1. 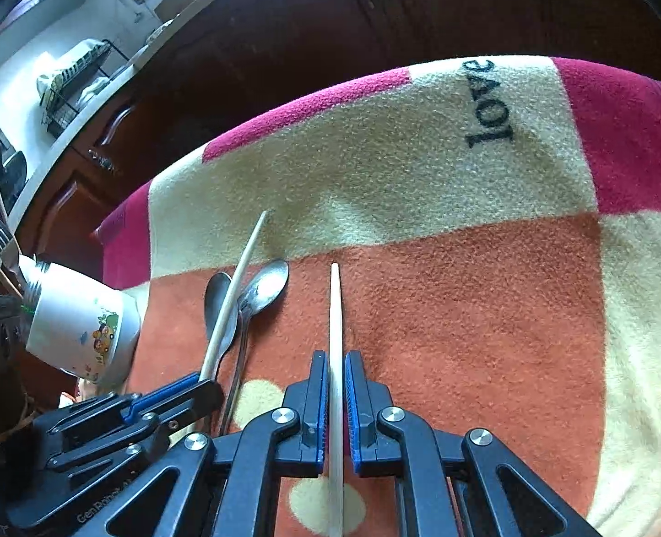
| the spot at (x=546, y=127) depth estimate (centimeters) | 9.2 |
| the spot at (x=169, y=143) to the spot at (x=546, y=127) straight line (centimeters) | 111.6 |
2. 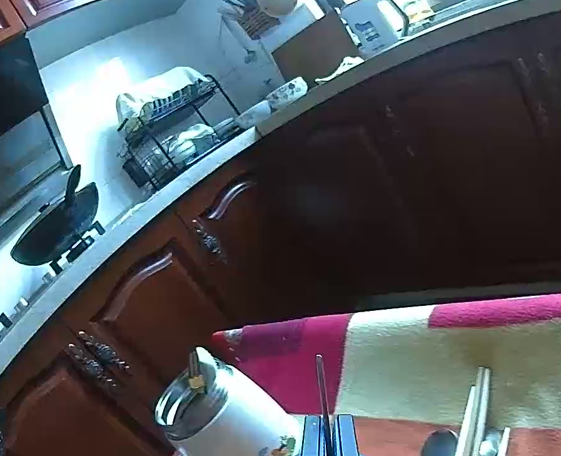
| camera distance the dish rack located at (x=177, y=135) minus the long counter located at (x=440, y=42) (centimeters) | 70.7 |
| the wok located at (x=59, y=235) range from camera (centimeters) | 94.5 |
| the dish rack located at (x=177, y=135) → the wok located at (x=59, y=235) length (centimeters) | 64.3 |
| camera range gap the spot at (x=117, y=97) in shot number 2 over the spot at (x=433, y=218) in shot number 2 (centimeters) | 35.4 |
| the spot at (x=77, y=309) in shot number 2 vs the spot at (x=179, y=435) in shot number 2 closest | spot at (x=179, y=435) in shot number 2 |
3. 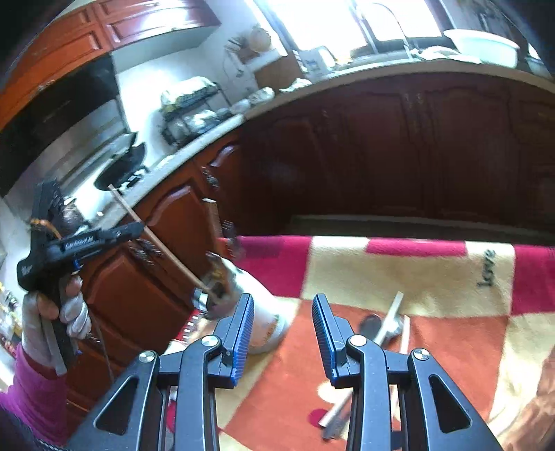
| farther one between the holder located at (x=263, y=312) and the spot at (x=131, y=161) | spot at (x=131, y=161) |
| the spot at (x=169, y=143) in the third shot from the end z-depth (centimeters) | 86.0 |
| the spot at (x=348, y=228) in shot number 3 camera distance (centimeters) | 113.4 |
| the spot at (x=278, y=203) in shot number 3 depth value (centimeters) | 127.1 |
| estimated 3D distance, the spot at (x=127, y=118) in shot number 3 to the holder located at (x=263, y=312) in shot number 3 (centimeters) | 130.8 |
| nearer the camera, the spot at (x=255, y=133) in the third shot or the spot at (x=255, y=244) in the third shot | spot at (x=255, y=244) in the third shot |
